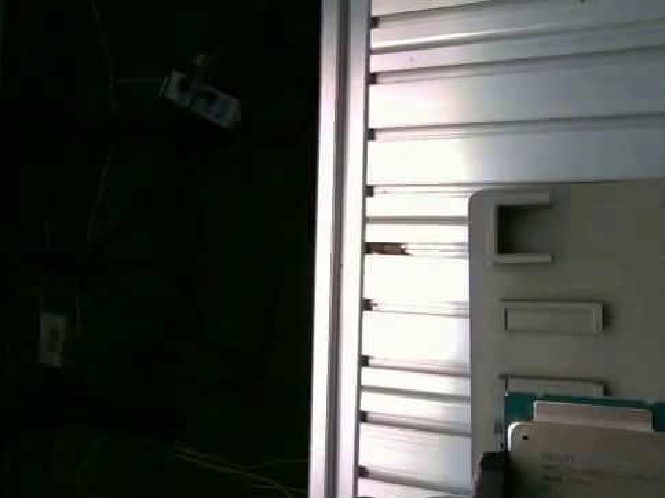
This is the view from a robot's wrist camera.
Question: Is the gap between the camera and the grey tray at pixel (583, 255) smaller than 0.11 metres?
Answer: No.

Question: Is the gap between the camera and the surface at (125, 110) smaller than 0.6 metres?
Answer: No.

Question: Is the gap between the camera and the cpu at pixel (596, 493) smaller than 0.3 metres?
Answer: Yes.

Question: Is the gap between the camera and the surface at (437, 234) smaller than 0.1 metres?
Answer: No.

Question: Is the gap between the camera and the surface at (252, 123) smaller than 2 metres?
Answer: Yes.

